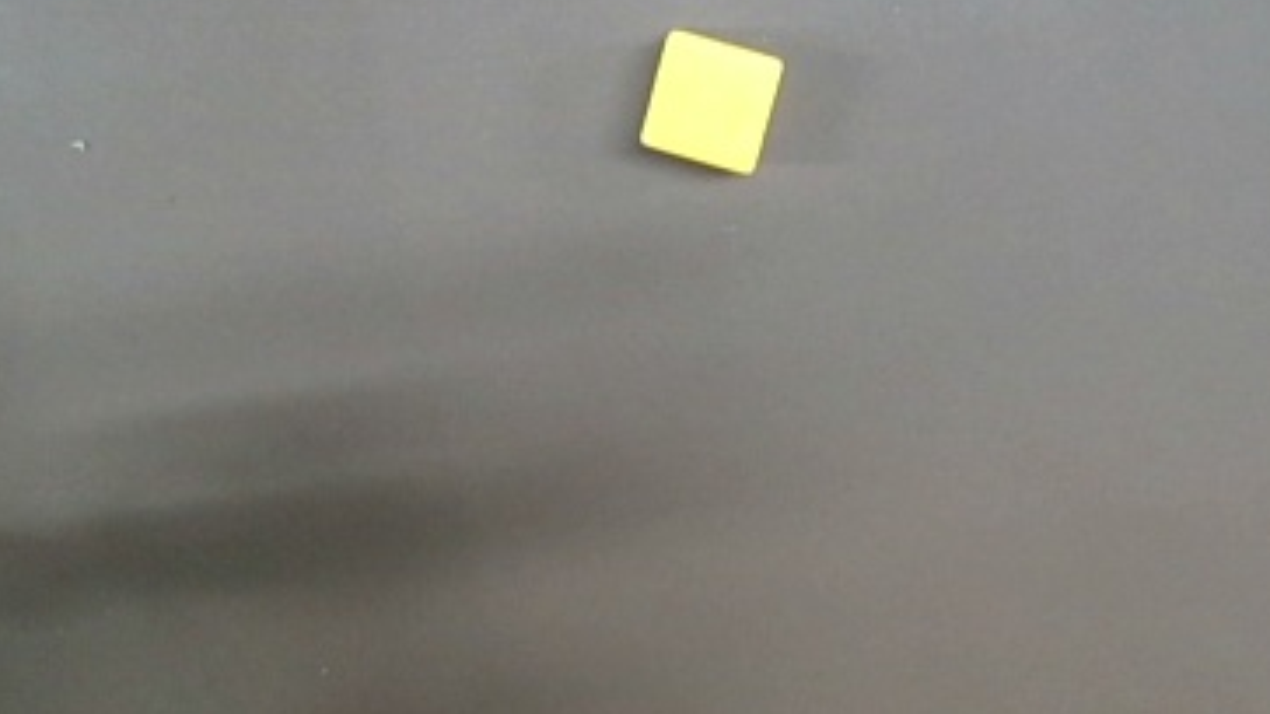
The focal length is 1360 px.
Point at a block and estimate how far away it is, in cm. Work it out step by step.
Location: (711, 99)
Endpoints: (696, 159), (727, 44)
Apparent span = sqrt((727 - 696)^2 + (159 - 44)^2) = 119 px
Actual span ≈ 5.1 cm
Depth = focal length * actual span / apparent span = 1360 * 5.1 / 119 = 58.3 cm
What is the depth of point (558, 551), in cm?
66.7
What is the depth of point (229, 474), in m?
0.654
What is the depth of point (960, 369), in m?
0.650
